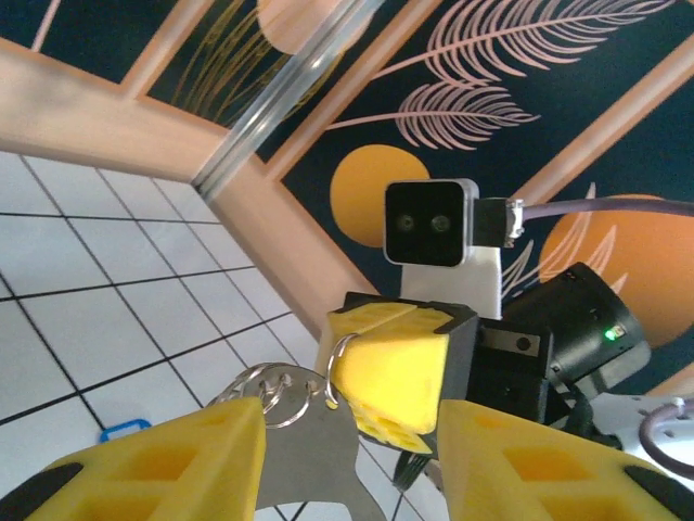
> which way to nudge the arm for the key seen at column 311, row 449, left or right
Left
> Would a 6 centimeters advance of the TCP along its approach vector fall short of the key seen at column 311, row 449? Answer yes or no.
No
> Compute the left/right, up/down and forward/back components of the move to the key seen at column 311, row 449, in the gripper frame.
1.2 centimeters left, 3.9 centimeters down and 2.4 centimeters forward
